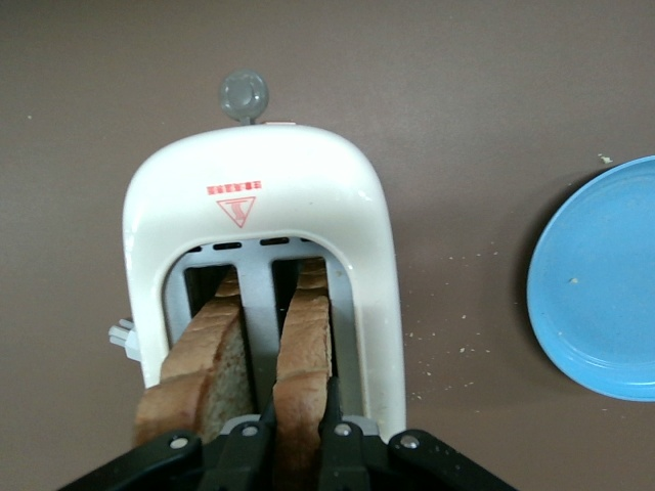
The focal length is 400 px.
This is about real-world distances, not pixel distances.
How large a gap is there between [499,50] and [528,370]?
269 mm

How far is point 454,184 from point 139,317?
0.25 meters

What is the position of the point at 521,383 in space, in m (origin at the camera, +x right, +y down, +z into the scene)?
(0.170, 0.119, 0.351)

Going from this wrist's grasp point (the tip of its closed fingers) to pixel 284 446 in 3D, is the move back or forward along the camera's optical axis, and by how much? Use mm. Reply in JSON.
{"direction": "back", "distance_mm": 44}

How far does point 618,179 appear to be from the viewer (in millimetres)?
302

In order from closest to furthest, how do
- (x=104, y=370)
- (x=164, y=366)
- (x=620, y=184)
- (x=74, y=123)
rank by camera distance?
(x=164, y=366)
(x=620, y=184)
(x=74, y=123)
(x=104, y=370)

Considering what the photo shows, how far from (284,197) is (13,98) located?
30.7 centimetres

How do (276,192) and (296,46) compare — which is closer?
(276,192)

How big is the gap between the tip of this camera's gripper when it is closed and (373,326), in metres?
0.04

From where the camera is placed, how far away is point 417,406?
36.0 centimetres

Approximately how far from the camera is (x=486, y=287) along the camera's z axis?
0.34 m

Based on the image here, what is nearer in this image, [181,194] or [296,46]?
[181,194]

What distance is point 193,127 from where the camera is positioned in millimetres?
325

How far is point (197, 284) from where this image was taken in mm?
193

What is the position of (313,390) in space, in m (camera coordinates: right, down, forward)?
(-0.006, 0.044, 0.125)

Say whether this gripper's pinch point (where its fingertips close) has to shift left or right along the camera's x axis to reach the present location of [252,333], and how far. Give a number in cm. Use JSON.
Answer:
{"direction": "left", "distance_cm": 2.7}

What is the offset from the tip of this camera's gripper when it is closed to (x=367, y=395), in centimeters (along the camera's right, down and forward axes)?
(2.7, 0.6, 2.0)

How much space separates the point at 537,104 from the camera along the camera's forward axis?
1.017 feet

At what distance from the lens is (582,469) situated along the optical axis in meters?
0.36

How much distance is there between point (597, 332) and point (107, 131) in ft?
1.46

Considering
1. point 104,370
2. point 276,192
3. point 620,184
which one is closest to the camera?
point 276,192

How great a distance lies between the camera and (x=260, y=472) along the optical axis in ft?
0.34

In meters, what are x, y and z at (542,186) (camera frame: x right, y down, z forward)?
(0.172, -0.052, 0.321)

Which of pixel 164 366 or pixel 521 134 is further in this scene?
pixel 521 134

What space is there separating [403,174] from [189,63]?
19.4 cm

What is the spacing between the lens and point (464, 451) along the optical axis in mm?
366

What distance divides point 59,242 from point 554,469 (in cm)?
49.3
